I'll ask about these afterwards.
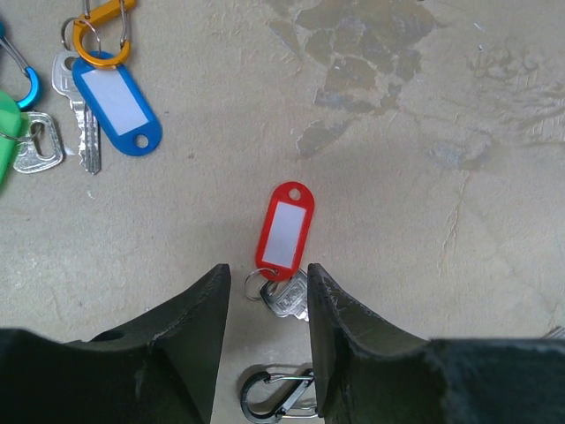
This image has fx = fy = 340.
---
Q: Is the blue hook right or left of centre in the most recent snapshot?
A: Left
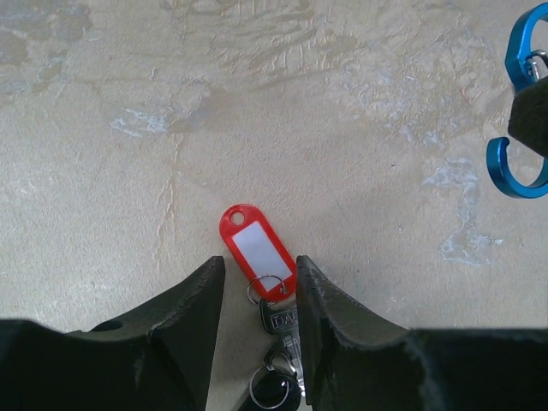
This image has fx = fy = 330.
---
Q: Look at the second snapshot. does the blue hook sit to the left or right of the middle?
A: Right
